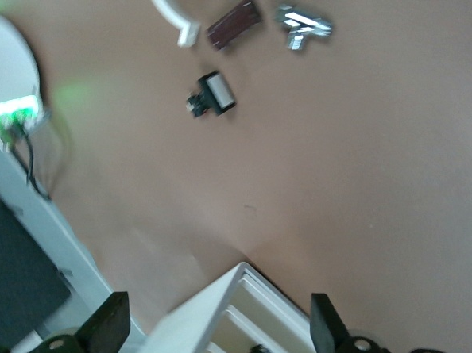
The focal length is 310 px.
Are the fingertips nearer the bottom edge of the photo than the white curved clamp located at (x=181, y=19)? Yes
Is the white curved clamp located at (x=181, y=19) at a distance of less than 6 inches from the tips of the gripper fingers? No
